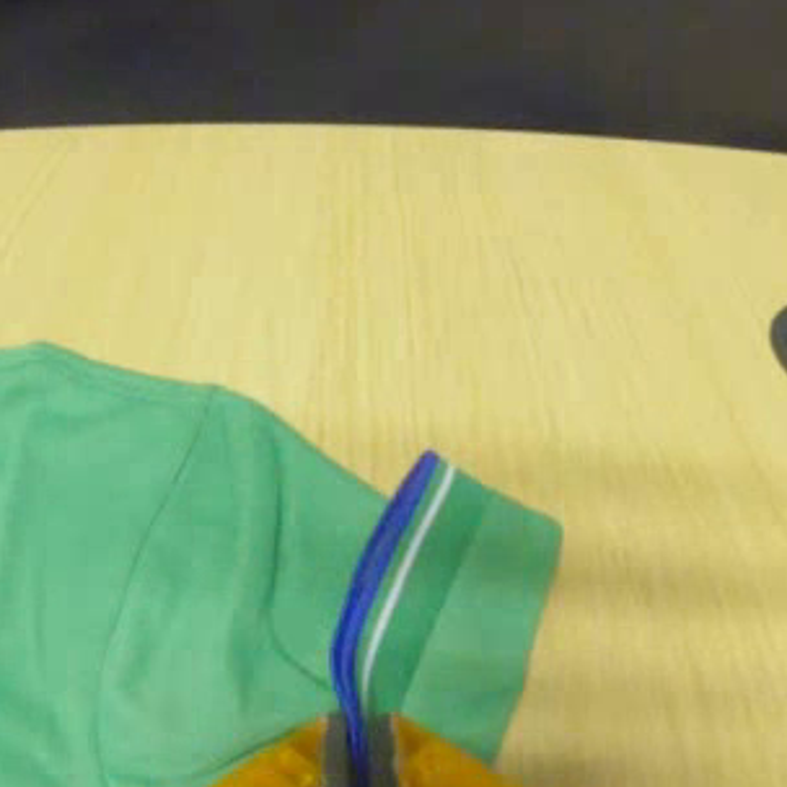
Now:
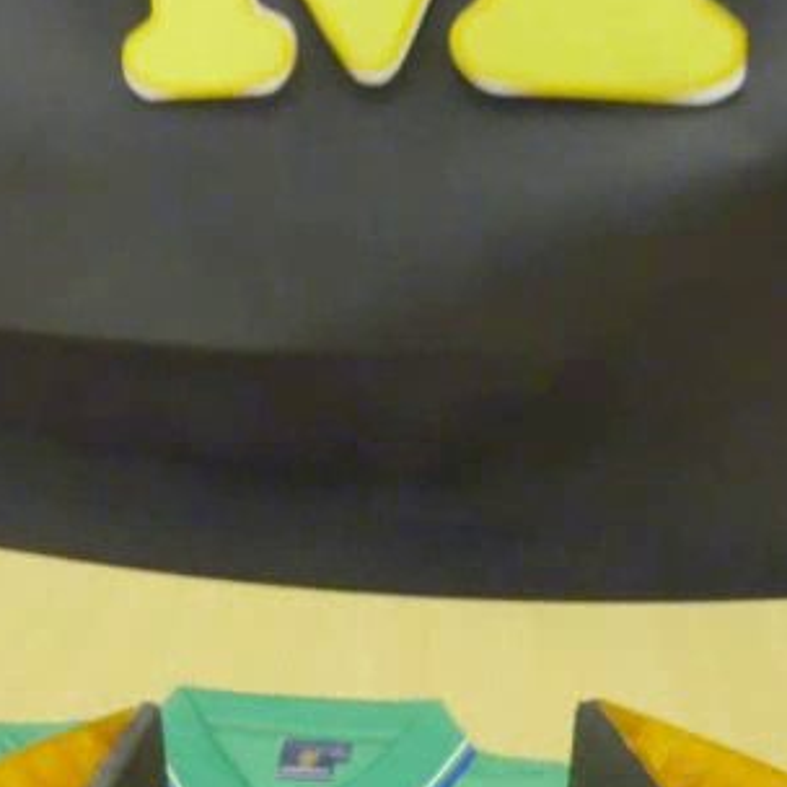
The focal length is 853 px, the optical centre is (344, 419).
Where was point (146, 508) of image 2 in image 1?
out of view
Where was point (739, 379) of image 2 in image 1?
out of view
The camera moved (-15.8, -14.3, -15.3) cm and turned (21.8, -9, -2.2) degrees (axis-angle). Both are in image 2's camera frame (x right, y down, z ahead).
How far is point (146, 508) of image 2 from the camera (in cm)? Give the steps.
Match in image 1: out of view, so can't triangulate
Estimated depth ≈ 60.8 cm
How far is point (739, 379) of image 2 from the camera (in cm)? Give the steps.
Match in image 1: out of view, so can't triangulate
Estimated depth ≈ 47.2 cm
